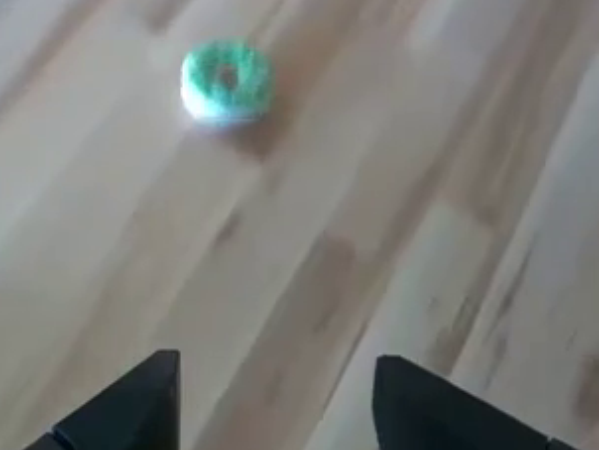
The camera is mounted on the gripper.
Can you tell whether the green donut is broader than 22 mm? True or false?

true

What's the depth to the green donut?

345 mm

